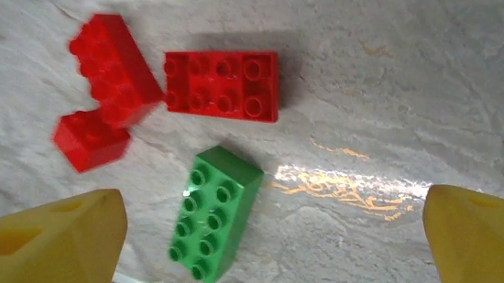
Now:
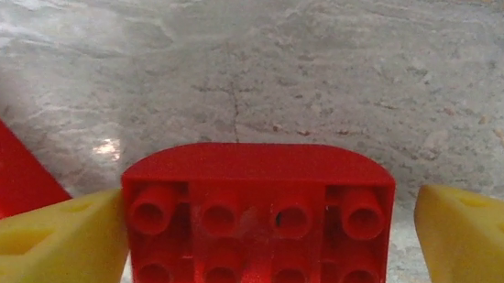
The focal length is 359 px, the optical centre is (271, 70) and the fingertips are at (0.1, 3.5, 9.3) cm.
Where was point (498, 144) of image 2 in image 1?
[361, 49]
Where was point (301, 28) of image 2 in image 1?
out of view
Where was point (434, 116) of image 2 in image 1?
[322, 31]
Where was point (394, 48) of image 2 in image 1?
out of view
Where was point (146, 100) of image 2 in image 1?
[187, 28]
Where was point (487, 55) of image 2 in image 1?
out of view
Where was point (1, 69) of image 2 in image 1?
[136, 16]
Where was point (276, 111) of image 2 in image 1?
[242, 32]
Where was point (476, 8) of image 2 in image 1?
out of view
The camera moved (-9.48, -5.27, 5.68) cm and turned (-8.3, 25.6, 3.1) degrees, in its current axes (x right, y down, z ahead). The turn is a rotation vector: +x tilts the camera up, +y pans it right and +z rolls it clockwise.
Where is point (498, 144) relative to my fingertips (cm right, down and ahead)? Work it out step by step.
Match in image 1: (361, 49)
Lens distortion: small
Corrected for the turn = (361, 49) rotated by (8.3, -25.6, -3.1) degrees = (195, -5)
Shift in x = 195 - 498 = -303 px
Pixels from centre = 195 - 271 = -76 px
Depth = (focal length * move right - pixels from centre * move ahead) / shift = (359 * (-9.48) - (-76) * 5.68) / (-303) = (-3403.32 - (-431.68)) / (-303) = -2971.64 / (-303) = 9.8 cm
Right of the camera = (x - centre x) * depth / focal length = (498 - 271) * 9.8 / 359 = 6.2 cm
Down from the camera = (y - centre y) * depth / focal length = (144 - 70) * 9.8 / 359 = 2.0 cm
Offset = (right, down, depth) - fingertips = (6.2, 2.0, 9.8) - (0.1, 3.5, 9.3) = (6.1, -1.5, 0.5) cm
Between the fingers? no
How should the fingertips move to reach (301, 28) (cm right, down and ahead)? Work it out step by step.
Match in image 1: out of view, so can't triangulate
Depth ~ 9.2 cm
Right of the camera = (x - centre x) * depth / focal length = (301 - 271) * 9.2 / 359 = 0.8 cm
Down from the camera = (y - centre y) * depth / focal length = (28 - 70) * 9.2 / 359 = -1.1 cm
Offset = (right, down, depth) - fingertips = (0.8, -1.1, 9.2) - (0.1, 3.5, 9.3) = (0.7, -4.6, -0.1) cm
Between the fingers? no
